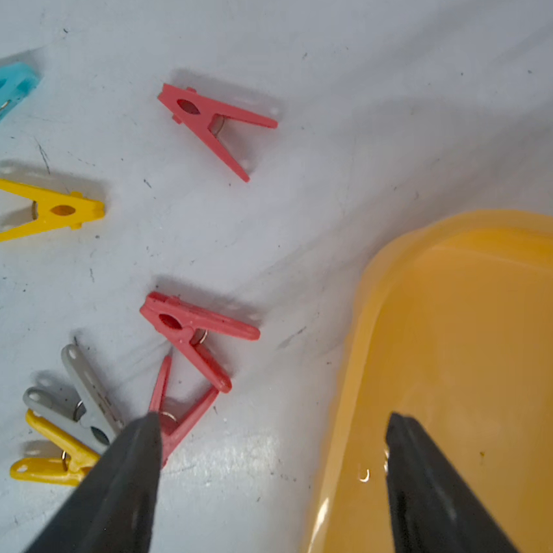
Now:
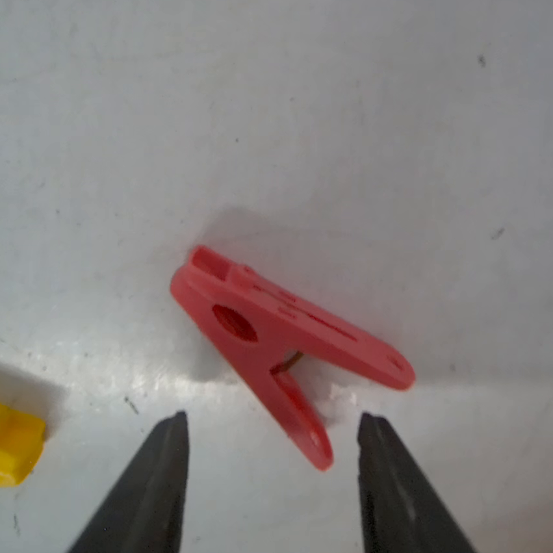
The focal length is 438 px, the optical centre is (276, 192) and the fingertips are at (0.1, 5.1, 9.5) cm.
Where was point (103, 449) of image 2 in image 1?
[135, 212]
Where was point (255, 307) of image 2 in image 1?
[196, 97]
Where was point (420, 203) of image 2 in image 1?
[266, 49]
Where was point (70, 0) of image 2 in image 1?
out of view
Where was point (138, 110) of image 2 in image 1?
[135, 33]
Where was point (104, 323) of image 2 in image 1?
[129, 140]
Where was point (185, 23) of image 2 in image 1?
out of view
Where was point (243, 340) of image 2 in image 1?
[194, 115]
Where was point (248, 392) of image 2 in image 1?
[202, 152]
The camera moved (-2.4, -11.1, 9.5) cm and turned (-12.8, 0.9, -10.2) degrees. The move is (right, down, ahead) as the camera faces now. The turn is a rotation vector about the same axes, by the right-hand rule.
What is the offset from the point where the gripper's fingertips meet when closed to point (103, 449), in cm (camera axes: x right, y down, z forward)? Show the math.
Same point in image 1: (135, 212)
Lens distortion: small
Corrected for the turn = (135, 212) rotated by (12.8, -0.9, 10.2) degrees = (132, 87)
Parallax in y = 87 - 449 = -362 px
Pixels from centre = 87 - 192 = -105 px
Depth = (focal length * move down - pixels from centre * move ahead) / parallax = (438 * (-11.1) - (-105) * 9.5) / (-362) = (-4861.8 - (-997.5)) / (-362) = -3864.3 / (-362) = 10.7 cm
Right of the camera: about -4.2 cm
Down from the camera: about 5.9 cm
Offset = (right, down, depth) - fingertips = (-4.2, 5.9, 10.7) - (0.1, 5.1, 9.5) = (-4.3, 0.8, 1.2) cm
Between the fingers? maybe
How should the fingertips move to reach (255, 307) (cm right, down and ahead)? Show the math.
Same point in image 1: (196, 97)
Lens distortion: small
Corrected for the turn = (196, 97) rotated by (12.8, -0.9, 10.2) degrees = (211, -27)
Parallax in y = -27 - 307 = -334 px
Pixels from centre = -27 - 192 = -219 px
Depth = (focal length * move down - pixels from centre * move ahead) / parallax = (438 * (-11.1) - (-219) * 9.5) / (-334) = (-4861.8 - (-2080.5)) / (-334) = -2781.3 / (-334) = 8.3 cm
Right of the camera: about -0.4 cm
Down from the camera: about 2.0 cm
Offset = (right, down, depth) - fingertips = (-0.4, 2.0, 8.3) - (0.1, 5.1, 9.5) = (-0.5, -3.1, -1.2) cm
Between the fingers? no
